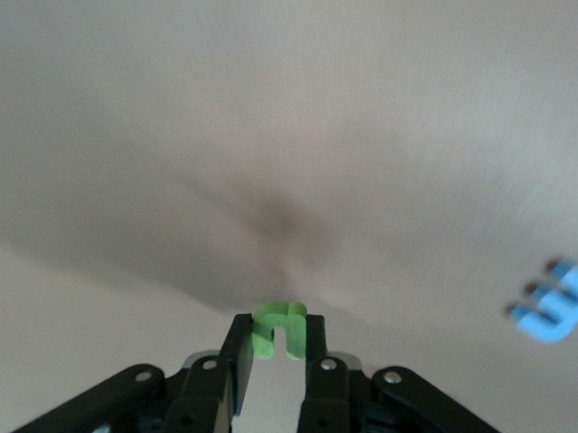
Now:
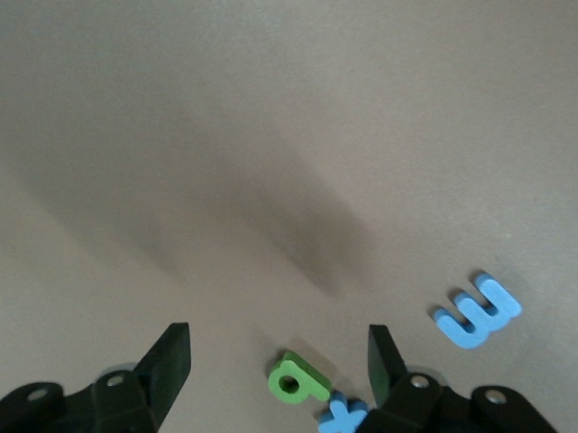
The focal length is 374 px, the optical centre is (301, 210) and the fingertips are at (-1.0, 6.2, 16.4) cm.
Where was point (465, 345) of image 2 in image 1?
[549, 339]
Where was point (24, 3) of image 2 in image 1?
out of view
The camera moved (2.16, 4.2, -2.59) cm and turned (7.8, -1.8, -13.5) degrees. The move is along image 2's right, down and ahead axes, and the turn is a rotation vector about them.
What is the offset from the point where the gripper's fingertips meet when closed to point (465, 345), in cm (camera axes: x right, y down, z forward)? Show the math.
In image 1: (549, 339)
Lens distortion: small
With the camera's turn undone = (549, 339) rotated by (-7.8, 1.8, 13.5) degrees = (538, 465)
Shift in y = 465 − 345 = 120 px
Pixels from centre = 465 − 210 = 255 px
Depth = (focal length × move down − pixels from centre × move ahead) ÷ shift = (374 × 4.2 − 255 × (-2.59)) ÷ 120 = (1570.8 − (-660.45)) ÷ 120 = 2231.25 ÷ 120 = 18.6 cm
Right of the camera = (x − centre x) × depth ÷ focal length = (465 − 301) × 18.6 ÷ 374 = 8.2 cm
Down from the camera = (y − centre y) × depth ÷ focal length = (345 − 210) × 18.6 ÷ 374 = 6.7 cm
From the fingertips = (right, down, depth) − fingertips = (8.2, 6.7, 18.6) − (-1.0, 6.2, 16.4) = (9.2, 0.5, 2.2) cm
If I closed now, would that point be between the fingertips? no
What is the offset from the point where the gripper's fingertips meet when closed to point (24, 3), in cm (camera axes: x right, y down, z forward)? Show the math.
In image 1: out of view, so can't triangulate
Depth by eye ≈ 18.7 cm
Right of the camera ≈ -14.0 cm
Down from the camera ≈ -10.5 cm
From the fingertips = (right, down, depth) − fingertips = (-14.0, -10.5, 18.7) − (-1.0, 6.2, 16.4) = (-13.0, -16.7, 2.3) cm
If I closed now, would that point be between the fingertips? no
